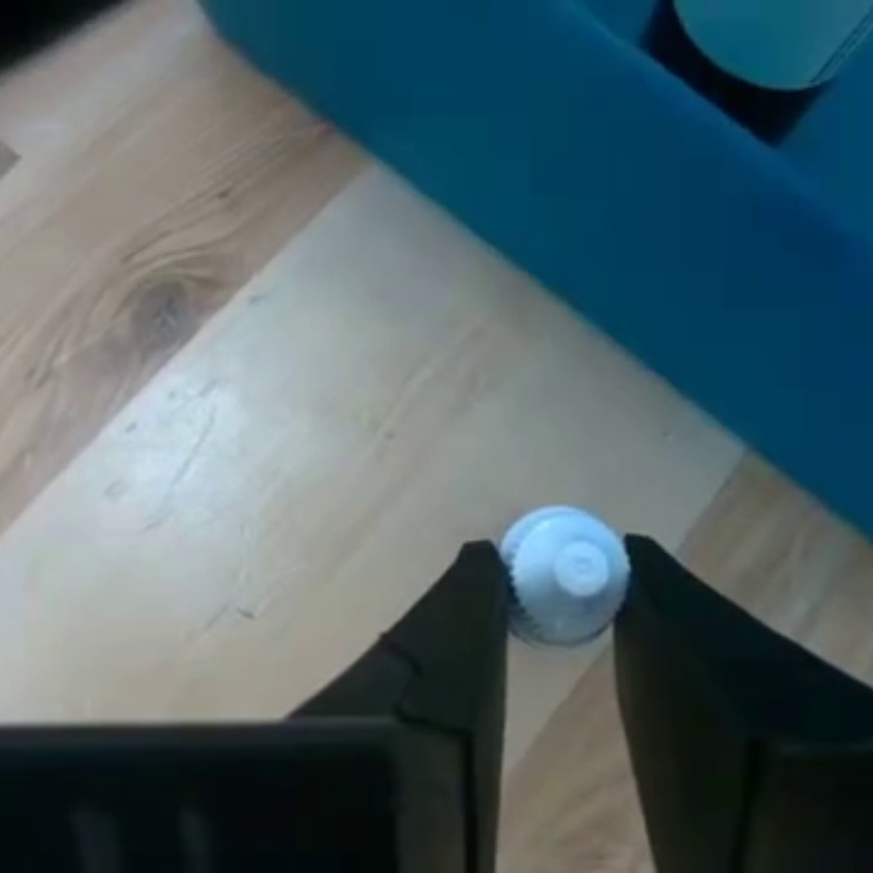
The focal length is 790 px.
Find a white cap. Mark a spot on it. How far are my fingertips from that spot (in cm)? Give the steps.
Where the fingertips would meet: pixel (568, 581), depth ≈ 11.0 cm
White cap: pixel (563, 549), depth ≈ 9.8 cm
Forward = object depth - fingertip depth = 9.8 - 11.0 = -1.2 cm
Right of the fingertips ≈ -0.2 cm
Down from the fingertips ≈ -0.6 cm
Straight-line distance = √(forward² + right² + down²) = √((-1.2)² + (-0.2)² + (-0.6)²) = 1.4 cm
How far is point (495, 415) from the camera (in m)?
0.141
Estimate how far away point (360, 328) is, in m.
0.141
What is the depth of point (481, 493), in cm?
13.8
